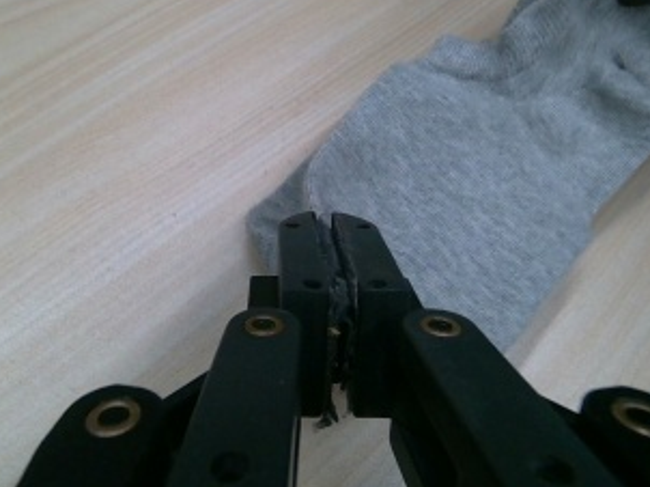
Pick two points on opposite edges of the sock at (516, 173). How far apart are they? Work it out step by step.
Actual size: about 8.3 cm
Opposite edges: (384, 75), (588, 226)
Size in the image = sqrt((588 - 384)^2 + (226 - 75)^2) = 254 px
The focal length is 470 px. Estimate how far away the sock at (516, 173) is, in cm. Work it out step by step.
Depth = focal length * actual size / size in the image = 470 * 8.3 / 254 = 15.4 cm
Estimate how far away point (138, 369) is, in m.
0.13
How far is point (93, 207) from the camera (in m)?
0.15
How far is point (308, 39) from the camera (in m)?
0.19
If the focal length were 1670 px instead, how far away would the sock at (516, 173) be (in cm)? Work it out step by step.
Depth = focal length * actual size / size in the image = 1670 * 8.3 / 254 = 54.6 cm
